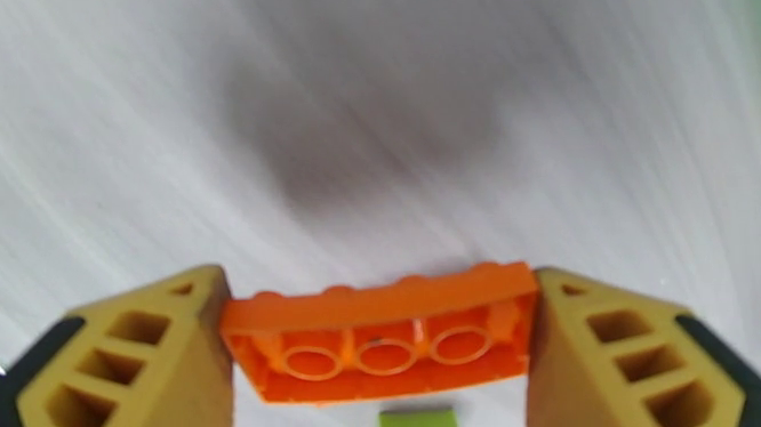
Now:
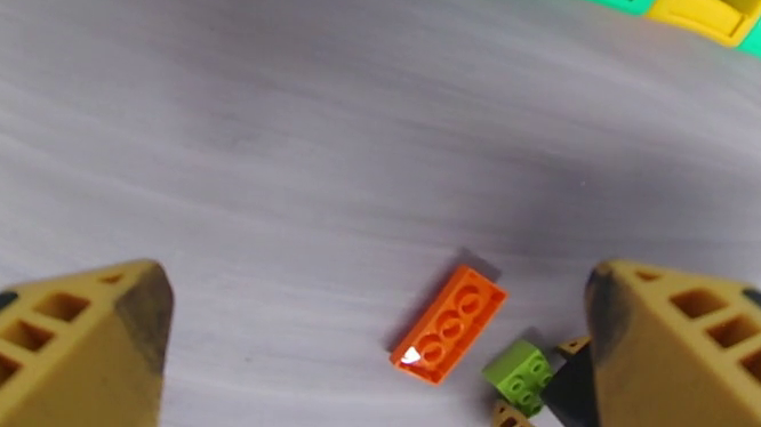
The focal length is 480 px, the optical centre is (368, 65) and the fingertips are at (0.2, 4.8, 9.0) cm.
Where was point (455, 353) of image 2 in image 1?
[357, 386]
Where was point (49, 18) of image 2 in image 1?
out of view
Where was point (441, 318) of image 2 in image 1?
[375, 329]
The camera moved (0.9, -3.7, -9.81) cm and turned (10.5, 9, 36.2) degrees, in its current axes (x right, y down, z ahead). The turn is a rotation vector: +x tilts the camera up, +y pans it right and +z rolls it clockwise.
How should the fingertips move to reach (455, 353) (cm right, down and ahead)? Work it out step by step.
In image 1: (357, 386)
Lens distortion: too large to triangulate
Estimated depth: about 21.2 cm
Right of the camera: about 4.6 cm
Down from the camera: about 15.1 cm
Offset = (right, down, depth) - fingertips = (4.6, 15.1, 21.2) - (0.2, 4.8, 9.0) = (4.4, 10.3, 12.2) cm
If I closed now, would that point be between the fingertips? no
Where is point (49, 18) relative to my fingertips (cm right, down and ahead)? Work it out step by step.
In image 1: out of view, so can't triangulate
Estimated depth: about 18.0 cm
Right of the camera: about -14.6 cm
Down from the camera: about -2.1 cm
Offset = (right, down, depth) - fingertips = (-14.6, -2.1, 18.0) - (0.2, 4.8, 9.0) = (-14.8, -6.9, 9.0) cm
If I closed now, would that point be between the fingertips? no
